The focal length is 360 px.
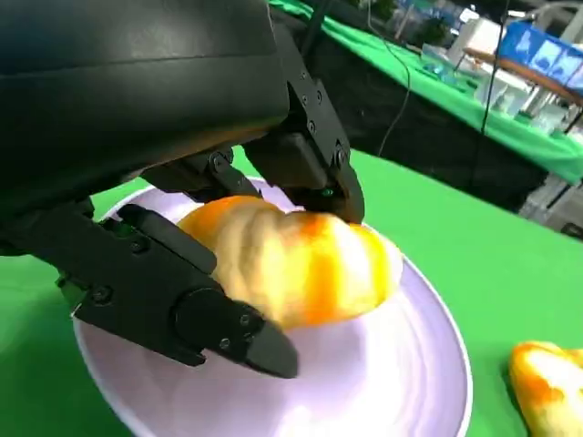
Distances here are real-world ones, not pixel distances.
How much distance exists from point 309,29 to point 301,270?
67.1cm

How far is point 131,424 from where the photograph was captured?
0.345ft

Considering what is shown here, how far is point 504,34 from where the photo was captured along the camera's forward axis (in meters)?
0.84

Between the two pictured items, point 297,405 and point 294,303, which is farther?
point 297,405

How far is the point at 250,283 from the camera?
0.403ft

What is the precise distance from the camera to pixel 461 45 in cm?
187.7

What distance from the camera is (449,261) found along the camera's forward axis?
0.32 metres

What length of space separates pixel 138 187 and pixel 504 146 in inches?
30.97

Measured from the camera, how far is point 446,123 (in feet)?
2.50

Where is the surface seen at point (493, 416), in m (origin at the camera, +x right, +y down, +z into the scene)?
(0.108, 0.108, 0.194)

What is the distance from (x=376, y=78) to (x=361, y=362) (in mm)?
667

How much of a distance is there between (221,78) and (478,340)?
0.813ft

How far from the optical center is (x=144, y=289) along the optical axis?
0.277 feet

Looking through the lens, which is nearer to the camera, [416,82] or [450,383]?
[450,383]

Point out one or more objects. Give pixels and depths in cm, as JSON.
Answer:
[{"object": "plate", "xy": [409, 364], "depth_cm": 19.2}, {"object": "bread", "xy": [301, 259], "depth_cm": 12.8}]

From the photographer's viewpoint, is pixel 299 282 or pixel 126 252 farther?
pixel 299 282

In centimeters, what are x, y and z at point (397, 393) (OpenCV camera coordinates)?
(5.0, 8.6, 17.5)

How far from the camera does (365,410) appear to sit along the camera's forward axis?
0.16 m
